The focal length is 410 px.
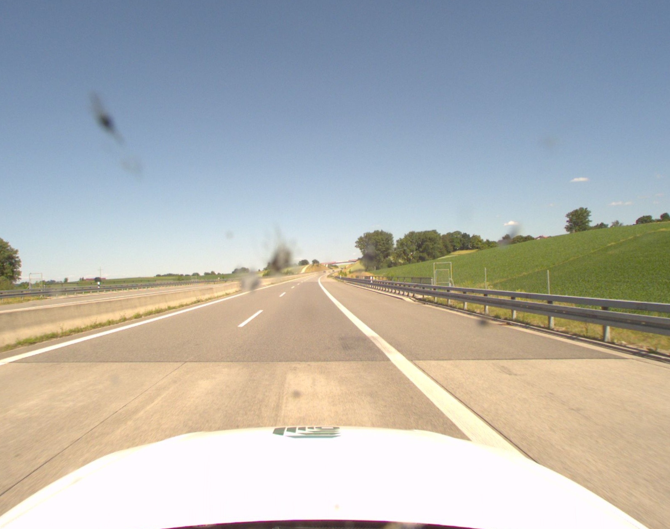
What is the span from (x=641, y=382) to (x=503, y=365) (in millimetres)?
1765

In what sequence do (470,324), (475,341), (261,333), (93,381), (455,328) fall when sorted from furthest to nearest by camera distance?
(470,324), (455,328), (261,333), (475,341), (93,381)

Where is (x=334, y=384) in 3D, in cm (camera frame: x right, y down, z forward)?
(-3, 164, 566)

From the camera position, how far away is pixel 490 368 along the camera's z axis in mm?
6782

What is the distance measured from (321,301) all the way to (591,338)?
49.2 ft

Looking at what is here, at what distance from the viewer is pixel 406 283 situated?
27259 millimetres

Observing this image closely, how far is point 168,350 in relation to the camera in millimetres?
8144

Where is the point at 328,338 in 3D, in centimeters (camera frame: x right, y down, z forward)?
(-19, 173, 968)

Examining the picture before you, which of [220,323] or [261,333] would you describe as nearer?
[261,333]

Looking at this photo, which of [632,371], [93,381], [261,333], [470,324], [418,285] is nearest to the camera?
[93,381]

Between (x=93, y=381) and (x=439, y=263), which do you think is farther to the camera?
(x=439, y=263)

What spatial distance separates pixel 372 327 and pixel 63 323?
28.5 ft

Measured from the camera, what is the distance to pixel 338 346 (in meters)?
8.75

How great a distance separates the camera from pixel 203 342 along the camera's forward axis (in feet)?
29.9

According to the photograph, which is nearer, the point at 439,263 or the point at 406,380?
the point at 406,380

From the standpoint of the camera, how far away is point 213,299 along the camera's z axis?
27128 millimetres

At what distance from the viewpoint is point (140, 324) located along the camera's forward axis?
1290cm

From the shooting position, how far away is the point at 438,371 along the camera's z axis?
6424 millimetres

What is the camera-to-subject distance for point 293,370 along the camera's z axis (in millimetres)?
6580

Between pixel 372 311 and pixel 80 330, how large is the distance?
10.7 metres

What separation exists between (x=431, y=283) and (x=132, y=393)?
72.2 feet

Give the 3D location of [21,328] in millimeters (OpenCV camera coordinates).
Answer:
(-7460, 1511, 9059)

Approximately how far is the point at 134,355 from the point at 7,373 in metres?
2.01
